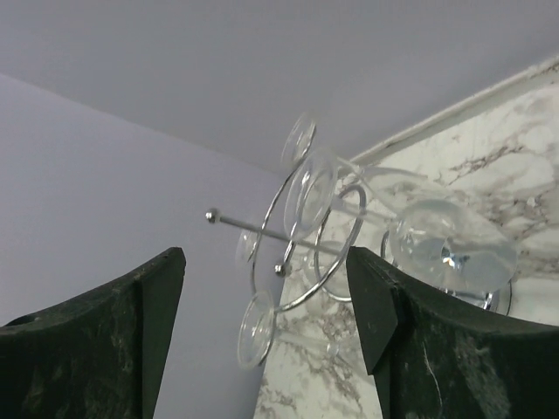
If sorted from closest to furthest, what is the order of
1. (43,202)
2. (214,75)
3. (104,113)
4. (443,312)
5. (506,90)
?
1. (443,312)
2. (506,90)
3. (214,75)
4. (43,202)
5. (104,113)

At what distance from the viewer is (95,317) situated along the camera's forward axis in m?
0.078

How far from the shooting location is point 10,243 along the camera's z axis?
2.276 ft

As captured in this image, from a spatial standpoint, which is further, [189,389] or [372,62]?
[189,389]

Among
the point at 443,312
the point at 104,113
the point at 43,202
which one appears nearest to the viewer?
the point at 443,312

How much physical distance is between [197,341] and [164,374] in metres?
0.096

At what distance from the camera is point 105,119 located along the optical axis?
80.9 centimetres

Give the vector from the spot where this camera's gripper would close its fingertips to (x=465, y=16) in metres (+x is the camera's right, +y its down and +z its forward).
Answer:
(0.213, -0.237, 0.231)

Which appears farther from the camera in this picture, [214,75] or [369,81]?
[214,75]

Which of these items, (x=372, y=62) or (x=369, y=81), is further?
(x=369, y=81)

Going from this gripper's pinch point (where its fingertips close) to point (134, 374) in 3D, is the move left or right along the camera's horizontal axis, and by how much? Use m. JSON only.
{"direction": "left", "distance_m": 0.035}

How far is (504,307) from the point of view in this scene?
0.343 meters

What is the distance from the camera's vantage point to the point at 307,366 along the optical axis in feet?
2.115

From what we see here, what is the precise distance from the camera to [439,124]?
53.1 centimetres

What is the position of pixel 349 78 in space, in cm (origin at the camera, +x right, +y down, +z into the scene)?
(10.4, -20.2, 52.1)

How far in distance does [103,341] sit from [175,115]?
2.466ft

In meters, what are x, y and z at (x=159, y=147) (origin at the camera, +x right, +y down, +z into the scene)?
(-0.300, -0.156, 0.845)

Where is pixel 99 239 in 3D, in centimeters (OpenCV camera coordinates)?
(-40.4, 6.3, 75.8)

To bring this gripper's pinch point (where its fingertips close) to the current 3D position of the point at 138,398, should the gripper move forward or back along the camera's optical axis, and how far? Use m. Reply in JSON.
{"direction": "back", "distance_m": 0.051}

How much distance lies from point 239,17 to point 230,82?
0.152 m

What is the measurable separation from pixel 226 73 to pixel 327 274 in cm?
44.0

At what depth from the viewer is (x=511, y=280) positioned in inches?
13.88

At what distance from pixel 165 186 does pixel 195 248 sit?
16.7 cm

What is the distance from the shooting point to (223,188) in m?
0.889

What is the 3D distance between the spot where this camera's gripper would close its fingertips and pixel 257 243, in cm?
24.5

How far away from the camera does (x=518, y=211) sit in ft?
1.216

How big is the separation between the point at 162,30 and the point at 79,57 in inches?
8.94
